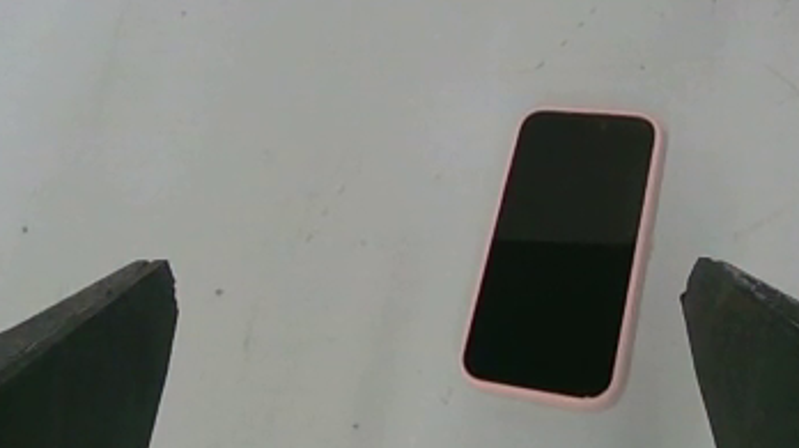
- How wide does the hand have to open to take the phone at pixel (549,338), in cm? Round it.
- 7 cm
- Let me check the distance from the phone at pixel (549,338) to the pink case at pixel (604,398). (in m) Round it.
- 0.04 m
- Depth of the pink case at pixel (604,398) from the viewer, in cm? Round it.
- 39 cm
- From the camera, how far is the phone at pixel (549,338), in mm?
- 407 mm
